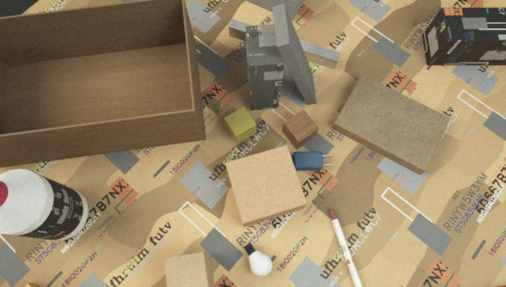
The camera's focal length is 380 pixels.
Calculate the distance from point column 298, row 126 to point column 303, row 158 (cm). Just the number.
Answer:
4.3
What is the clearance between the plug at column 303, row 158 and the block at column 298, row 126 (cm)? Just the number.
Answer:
0.7
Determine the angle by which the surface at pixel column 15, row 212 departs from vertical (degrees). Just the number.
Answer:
36
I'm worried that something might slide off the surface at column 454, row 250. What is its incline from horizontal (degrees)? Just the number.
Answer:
0
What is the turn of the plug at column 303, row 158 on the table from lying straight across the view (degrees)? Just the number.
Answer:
1
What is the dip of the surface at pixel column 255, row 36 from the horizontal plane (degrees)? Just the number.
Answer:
0
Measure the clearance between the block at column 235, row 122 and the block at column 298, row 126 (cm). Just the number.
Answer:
3.6
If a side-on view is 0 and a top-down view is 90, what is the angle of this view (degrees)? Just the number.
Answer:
72
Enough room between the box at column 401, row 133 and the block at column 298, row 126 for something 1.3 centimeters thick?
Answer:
Yes
